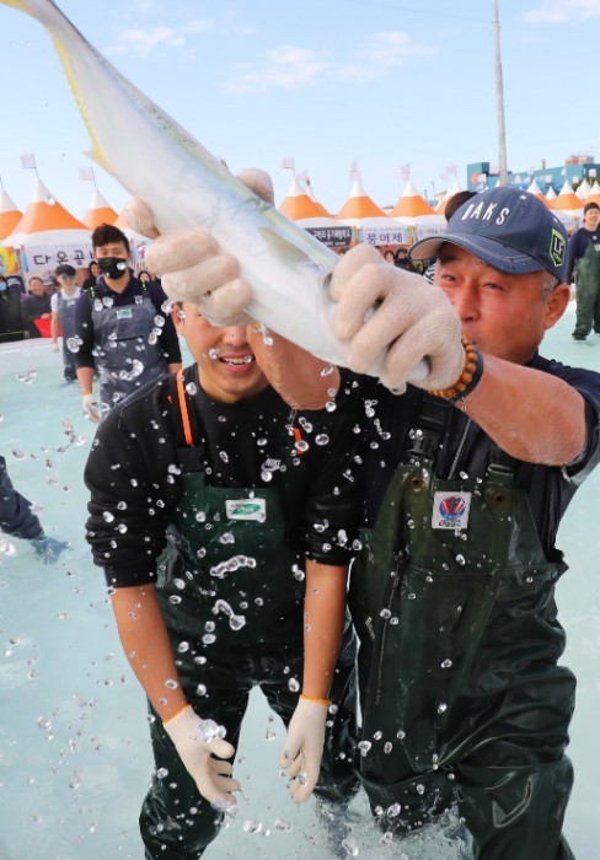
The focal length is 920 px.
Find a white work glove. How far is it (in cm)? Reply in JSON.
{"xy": [198, 261], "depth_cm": 103.6}
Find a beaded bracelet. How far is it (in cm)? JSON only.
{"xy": [466, 374], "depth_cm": 116.0}
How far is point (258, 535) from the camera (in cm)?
160.8
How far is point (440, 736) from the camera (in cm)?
157.9
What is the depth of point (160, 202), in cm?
102.6
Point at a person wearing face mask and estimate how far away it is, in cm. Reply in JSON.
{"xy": [119, 329], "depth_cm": 373.1}
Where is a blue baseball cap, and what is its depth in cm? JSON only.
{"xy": [504, 234], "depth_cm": 152.5}
